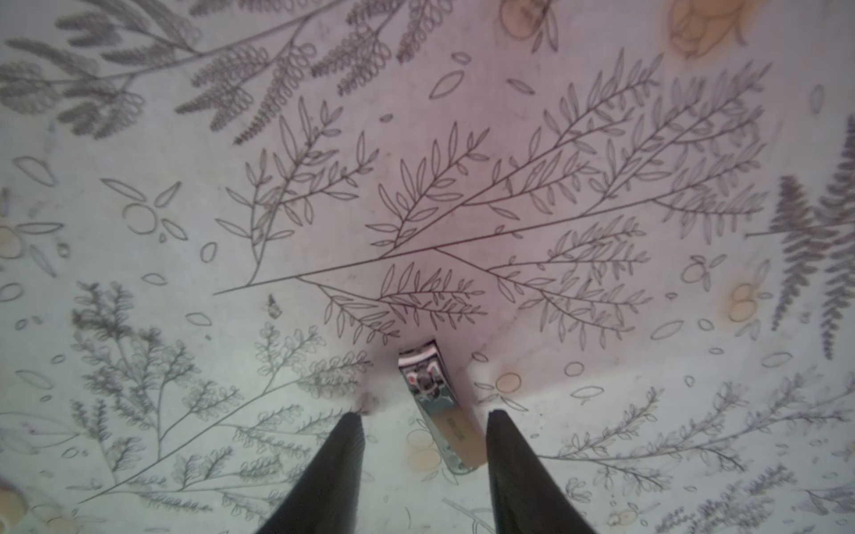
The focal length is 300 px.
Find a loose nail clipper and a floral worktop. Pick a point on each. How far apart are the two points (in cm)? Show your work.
Loose nail clipper: at (439, 412), depth: about 9.9 cm
Floral worktop: at (463, 207), depth: about 8.4 cm
Gap across the image: about 6.0 cm
Depth gap = 9.9 - 8.4 = 1.5 cm
Straight-line distance = sqrt(gap across the image^2 + depth gap^2) = sqrt(6.0^2 + 1.5^2) = 6.2 cm
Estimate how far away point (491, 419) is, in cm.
9.3
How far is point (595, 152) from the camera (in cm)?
8.1
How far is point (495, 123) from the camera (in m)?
0.077
